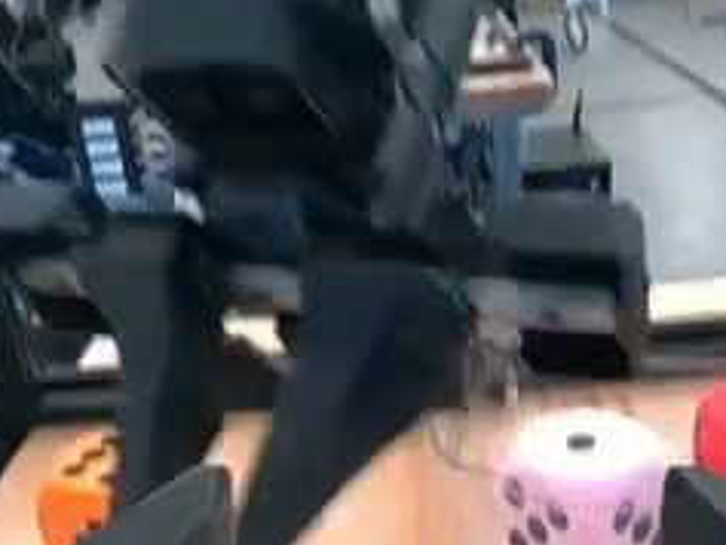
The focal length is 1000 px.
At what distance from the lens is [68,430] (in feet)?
2.714

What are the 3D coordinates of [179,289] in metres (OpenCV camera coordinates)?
(-0.047, 0.005, 0.257)

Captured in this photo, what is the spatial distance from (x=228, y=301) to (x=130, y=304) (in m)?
0.026

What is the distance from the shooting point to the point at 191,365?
252mm

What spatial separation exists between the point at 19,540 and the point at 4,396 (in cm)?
16.7

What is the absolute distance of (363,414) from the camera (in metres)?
0.235

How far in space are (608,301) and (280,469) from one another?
86mm

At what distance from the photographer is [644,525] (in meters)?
0.542

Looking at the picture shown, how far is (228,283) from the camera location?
27.0 cm

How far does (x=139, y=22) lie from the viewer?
0.756 feet

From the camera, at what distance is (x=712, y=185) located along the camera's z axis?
146.59 inches

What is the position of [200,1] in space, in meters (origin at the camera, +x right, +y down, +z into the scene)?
(-0.036, -0.060, 0.228)

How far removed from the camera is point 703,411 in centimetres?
57.4

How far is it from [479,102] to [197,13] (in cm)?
181.5

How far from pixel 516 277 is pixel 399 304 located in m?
0.029

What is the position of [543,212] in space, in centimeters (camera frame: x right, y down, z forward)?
(4.2, -1.4, 23.6)

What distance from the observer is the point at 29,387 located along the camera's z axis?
0.833 metres
